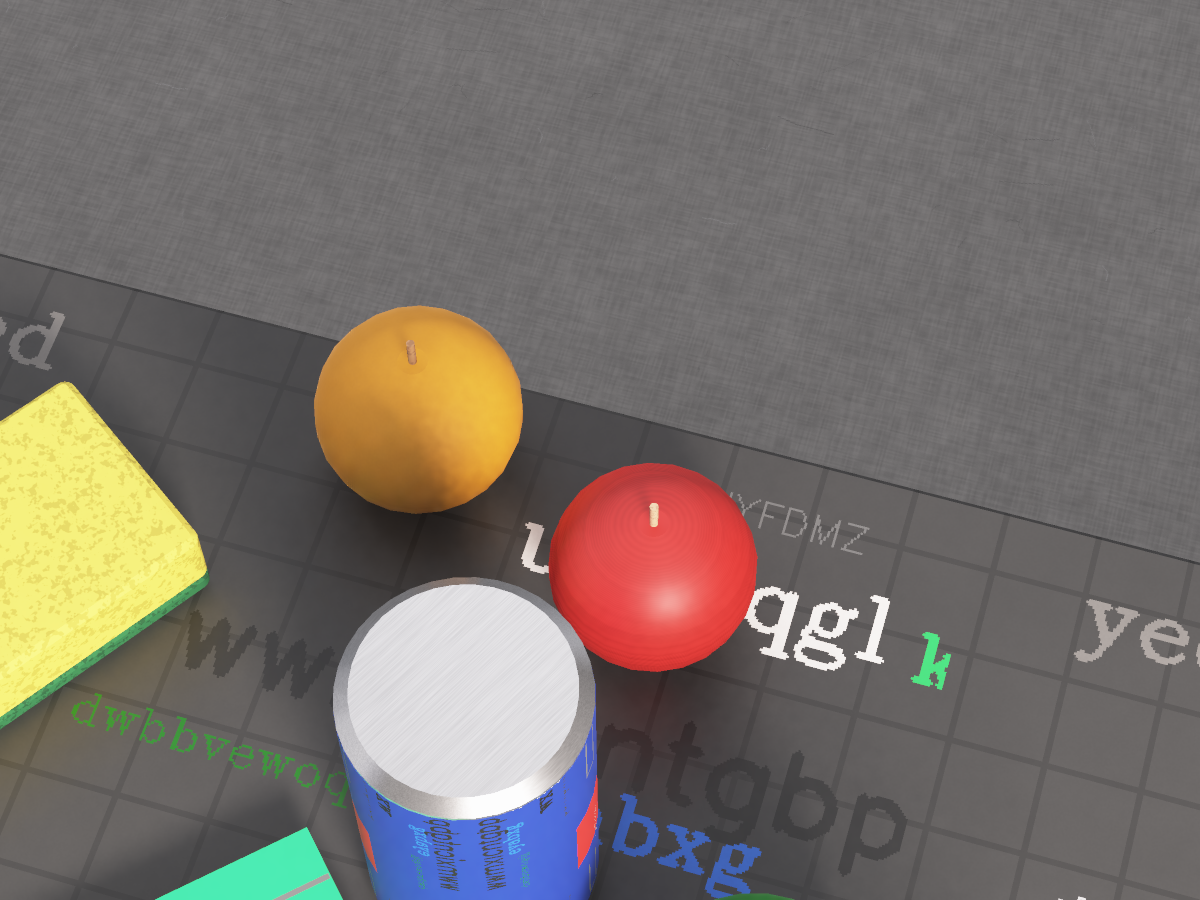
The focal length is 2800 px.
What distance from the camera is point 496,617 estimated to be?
0.71m

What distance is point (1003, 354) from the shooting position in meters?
1.78

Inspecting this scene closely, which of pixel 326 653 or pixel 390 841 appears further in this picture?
pixel 326 653

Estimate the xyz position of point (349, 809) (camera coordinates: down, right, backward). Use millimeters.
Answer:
(105, -73, -813)

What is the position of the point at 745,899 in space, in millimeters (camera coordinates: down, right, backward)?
(119, 39, -743)

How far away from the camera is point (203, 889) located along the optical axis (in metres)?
0.79

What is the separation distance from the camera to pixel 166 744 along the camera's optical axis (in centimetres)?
82.3

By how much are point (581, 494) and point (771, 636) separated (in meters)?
0.08

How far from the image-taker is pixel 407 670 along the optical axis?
70.1 cm

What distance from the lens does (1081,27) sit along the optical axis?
1.91 m

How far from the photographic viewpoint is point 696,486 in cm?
80.5

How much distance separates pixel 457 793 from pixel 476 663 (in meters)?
0.04

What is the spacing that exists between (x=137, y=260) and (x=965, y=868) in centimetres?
112.3

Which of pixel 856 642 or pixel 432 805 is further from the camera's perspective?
pixel 856 642

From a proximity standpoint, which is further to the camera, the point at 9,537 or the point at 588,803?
the point at 9,537

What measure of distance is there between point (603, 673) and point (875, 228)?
1.03 meters

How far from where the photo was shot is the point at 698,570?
2.597 ft

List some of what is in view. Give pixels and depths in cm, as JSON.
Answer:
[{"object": "can", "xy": [471, 745], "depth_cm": 69.1}]
